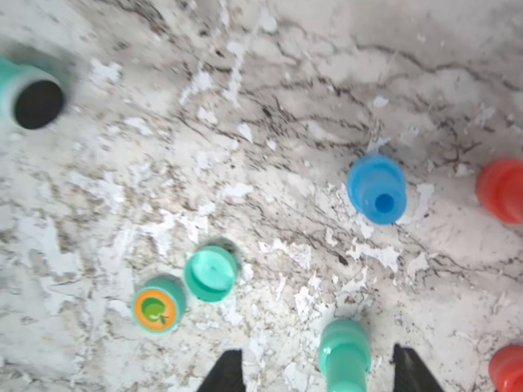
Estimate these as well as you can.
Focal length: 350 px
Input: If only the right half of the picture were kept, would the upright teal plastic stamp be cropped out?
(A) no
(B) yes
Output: A
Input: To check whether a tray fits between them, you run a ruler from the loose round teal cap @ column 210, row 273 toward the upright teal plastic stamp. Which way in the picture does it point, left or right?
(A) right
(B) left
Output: A
